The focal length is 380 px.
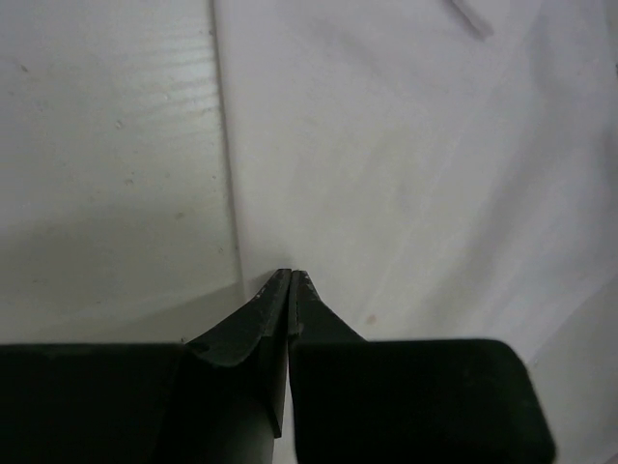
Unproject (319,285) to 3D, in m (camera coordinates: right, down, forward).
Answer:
(0.008, 0.021, 0.164)

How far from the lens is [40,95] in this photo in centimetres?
11.7

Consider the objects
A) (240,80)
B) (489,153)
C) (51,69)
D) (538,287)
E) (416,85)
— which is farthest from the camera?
(538,287)

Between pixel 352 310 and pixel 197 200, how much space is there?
8.5 cm

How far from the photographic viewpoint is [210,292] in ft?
0.48

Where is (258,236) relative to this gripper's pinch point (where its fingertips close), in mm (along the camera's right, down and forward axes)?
(-12, -17, 0)

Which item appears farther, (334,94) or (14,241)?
(334,94)

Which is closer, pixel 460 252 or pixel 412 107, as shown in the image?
pixel 412 107

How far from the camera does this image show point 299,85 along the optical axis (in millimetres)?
145

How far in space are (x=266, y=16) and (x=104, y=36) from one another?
55 mm

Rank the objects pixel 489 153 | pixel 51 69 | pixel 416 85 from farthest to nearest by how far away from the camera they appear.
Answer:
pixel 489 153, pixel 416 85, pixel 51 69

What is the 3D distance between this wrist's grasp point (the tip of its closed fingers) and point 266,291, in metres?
0.03

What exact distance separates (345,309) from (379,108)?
3.51 inches

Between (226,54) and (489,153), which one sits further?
(489,153)

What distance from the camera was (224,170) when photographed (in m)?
0.14

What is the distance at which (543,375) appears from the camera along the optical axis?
0.23 meters

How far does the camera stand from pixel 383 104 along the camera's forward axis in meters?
0.16

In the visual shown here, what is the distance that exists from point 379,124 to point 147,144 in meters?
0.09

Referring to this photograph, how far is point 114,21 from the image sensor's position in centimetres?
12.0

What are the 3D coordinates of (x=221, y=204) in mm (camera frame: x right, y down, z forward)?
(-30, -13, 143)

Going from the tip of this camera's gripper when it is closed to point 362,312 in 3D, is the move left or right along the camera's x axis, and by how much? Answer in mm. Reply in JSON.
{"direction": "right", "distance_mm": 33}

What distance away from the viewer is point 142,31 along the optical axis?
4.85 inches

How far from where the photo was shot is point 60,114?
0.12m

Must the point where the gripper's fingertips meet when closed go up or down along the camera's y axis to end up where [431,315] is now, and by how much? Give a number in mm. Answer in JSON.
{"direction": "down", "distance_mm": 23}

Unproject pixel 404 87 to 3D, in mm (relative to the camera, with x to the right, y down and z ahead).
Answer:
(44, -65, 162)

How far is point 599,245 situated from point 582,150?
0.205ft

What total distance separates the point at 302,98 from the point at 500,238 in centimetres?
12.9
